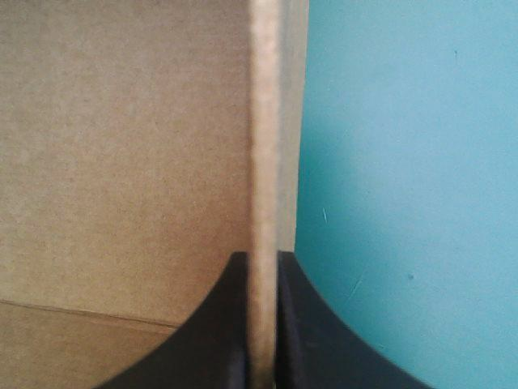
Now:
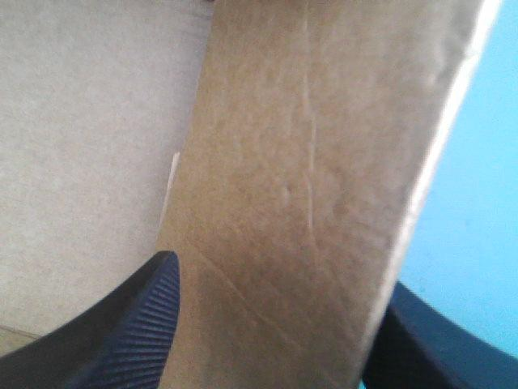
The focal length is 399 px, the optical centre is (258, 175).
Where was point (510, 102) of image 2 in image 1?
[369, 103]
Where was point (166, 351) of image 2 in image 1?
on the gripper
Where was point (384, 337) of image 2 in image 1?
on the gripper
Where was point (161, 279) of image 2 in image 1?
on the gripper
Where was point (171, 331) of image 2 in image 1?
on the gripper
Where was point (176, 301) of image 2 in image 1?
on the gripper
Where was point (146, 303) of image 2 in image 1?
on the gripper
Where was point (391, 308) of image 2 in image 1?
on the gripper
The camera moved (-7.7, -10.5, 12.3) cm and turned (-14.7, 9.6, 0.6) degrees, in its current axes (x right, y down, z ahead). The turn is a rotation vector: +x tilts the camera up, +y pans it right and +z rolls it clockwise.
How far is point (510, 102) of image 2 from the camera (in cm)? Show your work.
In image 1: (369, 103)
Lens distortion: small
Without the rotation = (369, 103) rotated by (14.7, -9.6, -0.6) degrees = (304, -7)
Disparity in x = 304 - 510 = -206 px
Pixels from centre = 304 - 258 = 46 px
Depth = (focal length * move right - pixels from centre * move ahead) / disparity = (399 * (-7.7) - 46 * 12.3) / (-206) = (-3072.3 - 565.8) / (-206) = -3638.1 / (-206) = 17.7 cm
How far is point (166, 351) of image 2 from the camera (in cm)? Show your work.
In image 1: it moves with the camera, so can't triangulate
Depth by eye ≈ 10.9 cm
